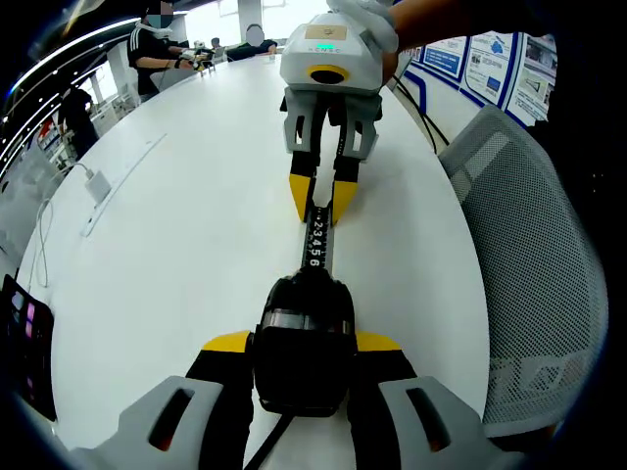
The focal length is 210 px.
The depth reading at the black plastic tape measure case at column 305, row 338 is 73 millimetres.
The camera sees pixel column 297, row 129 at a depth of 174 millimetres.
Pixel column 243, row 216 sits 220 millimetres from the camera.
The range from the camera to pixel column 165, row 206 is 231 millimetres.
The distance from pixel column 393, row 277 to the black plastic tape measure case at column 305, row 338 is 139 millimetres.
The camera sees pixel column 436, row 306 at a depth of 167 millimetres.
